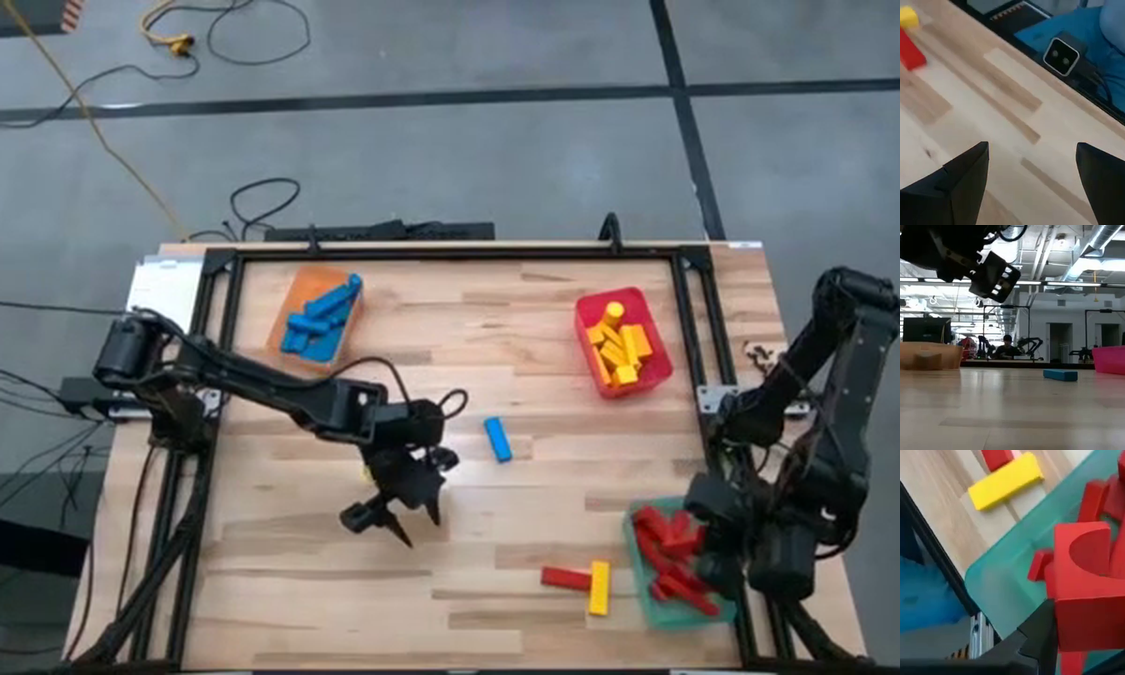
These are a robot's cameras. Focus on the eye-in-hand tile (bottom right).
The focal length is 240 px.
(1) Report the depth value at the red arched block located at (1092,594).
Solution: Approximately 3.1 inches
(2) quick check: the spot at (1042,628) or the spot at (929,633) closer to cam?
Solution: The spot at (1042,628)
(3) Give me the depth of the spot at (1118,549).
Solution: Approximately 6.9 inches
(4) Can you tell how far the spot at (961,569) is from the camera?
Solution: Approximately 12.0 inches
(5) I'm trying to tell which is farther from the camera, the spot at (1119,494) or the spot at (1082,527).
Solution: The spot at (1119,494)
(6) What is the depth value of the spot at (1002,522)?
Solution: Approximately 10.4 inches
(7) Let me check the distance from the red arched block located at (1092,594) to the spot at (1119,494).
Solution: Approximately 5.1 inches
